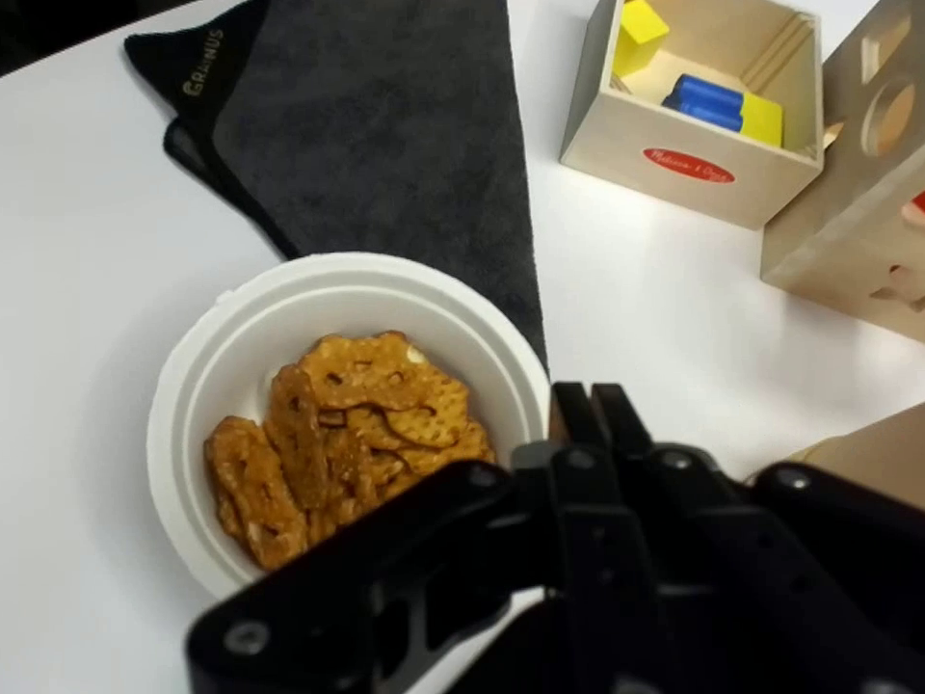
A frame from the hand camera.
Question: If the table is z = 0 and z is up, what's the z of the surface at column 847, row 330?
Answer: 0.0 in

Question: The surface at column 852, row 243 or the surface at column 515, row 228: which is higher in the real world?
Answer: the surface at column 852, row 243

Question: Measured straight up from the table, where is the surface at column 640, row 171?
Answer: 0.6 in

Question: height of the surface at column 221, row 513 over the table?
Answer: 1.6 in

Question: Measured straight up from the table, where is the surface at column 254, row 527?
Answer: 1.5 in

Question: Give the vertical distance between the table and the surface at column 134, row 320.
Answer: 0.0 in

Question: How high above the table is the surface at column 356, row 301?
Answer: 1.8 in

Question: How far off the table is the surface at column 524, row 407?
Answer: 2.1 in

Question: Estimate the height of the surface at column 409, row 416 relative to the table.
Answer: 1.6 in

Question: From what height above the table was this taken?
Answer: 12.5 in

